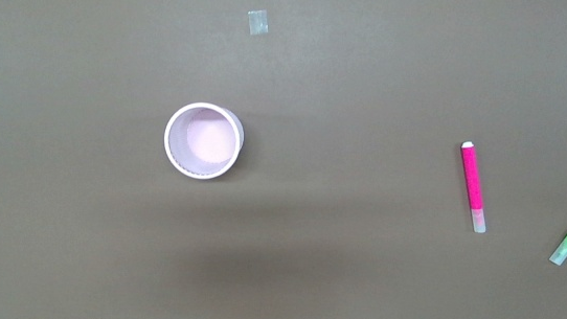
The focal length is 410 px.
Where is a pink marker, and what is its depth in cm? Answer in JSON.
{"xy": [469, 154], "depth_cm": 55.5}
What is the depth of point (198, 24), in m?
0.55
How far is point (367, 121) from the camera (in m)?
0.56
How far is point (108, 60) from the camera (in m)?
0.56
